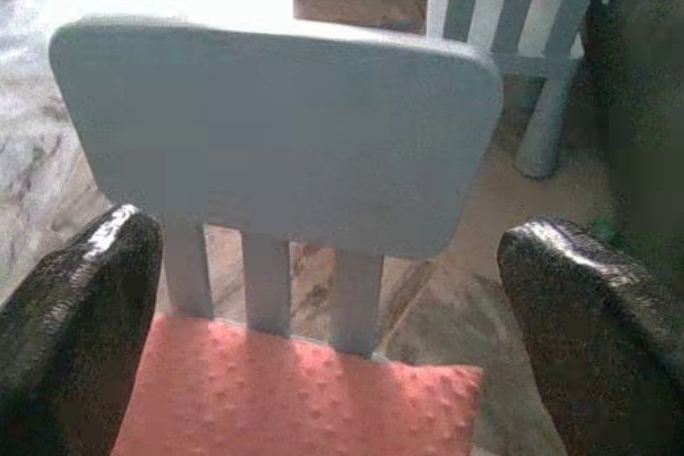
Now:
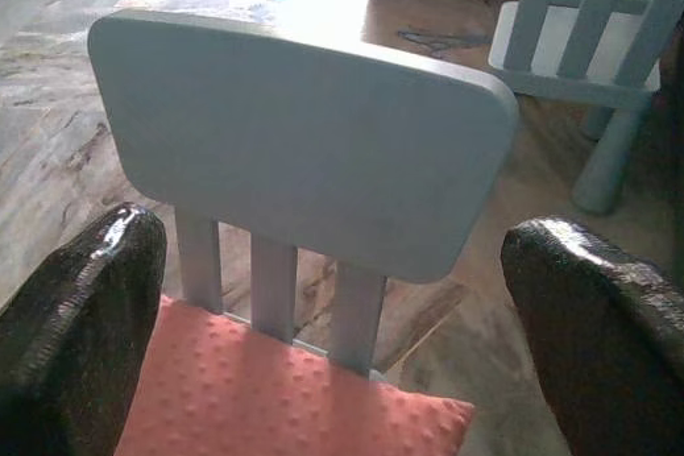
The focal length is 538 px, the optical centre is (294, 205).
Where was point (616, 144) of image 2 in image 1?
[551, 111]
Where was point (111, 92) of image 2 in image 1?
[80, 104]
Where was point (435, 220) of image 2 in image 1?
[432, 194]
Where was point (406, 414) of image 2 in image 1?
[421, 387]
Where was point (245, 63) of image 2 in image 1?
[228, 60]
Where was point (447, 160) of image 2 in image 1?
[441, 133]
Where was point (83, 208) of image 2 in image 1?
[32, 238]
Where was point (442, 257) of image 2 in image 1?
[440, 230]
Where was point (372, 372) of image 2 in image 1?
[374, 354]
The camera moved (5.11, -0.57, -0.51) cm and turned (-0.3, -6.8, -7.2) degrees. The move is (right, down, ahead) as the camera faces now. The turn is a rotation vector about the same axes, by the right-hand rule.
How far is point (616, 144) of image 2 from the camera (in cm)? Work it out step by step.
Same point in image 1: (551, 111)
Lens distortion: small
Corrected for the turn = (551, 111) rotated by (0.3, 6.8, 7.2) degrees = (646, 141)
Disparity in x = 646 - 616 = 30 px
Pixels from centre = 646 - 294 = 352 px
Depth = (focal length × move right - pixels from centre × move ahead) / disparity = (538 × 5.11 - 352 × (-0.51)) / 30 = (2749.18 - (-179.52)) / 30 = 2928.7 / 30 = 97.6 cm
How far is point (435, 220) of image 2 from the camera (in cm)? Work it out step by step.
Same point in image 1: (432, 194)
Lens distortion: small
Corrected for the turn = (432, 194) rotated by (0.3, 6.8, 7.2) degrees = (503, 213)
Disparity in x = 503 - 435 = 68 px
Pixels from centre = 503 - 294 = 209 px
Depth = (focal length × move right - pixels from centre × move ahead) / disparity = (538 × 5.11 - 209 × (-0.51)) / 68 = (2749.18 - (-106.59)) / 68 = 2855.77 / 68 = 42.0 cm
